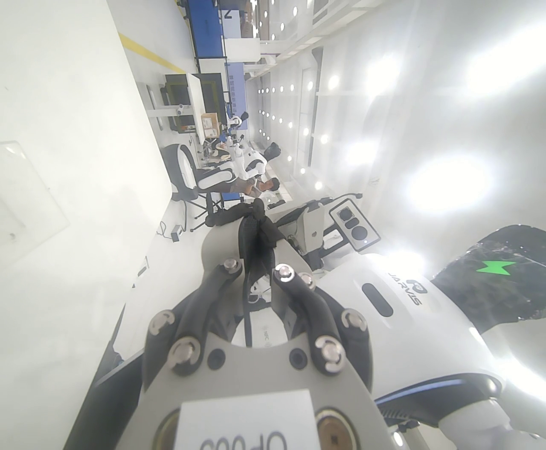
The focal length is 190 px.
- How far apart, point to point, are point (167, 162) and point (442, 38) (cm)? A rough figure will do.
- ~407 centimetres
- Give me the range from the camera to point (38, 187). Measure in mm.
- About 234 millimetres from the camera.
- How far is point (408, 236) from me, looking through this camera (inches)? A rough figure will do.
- Maybe 143 inches.
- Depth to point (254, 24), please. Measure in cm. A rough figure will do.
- Roughly 560 centimetres.
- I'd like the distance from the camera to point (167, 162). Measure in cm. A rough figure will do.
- Somewhere near 230 centimetres.
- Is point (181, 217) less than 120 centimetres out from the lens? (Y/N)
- N.
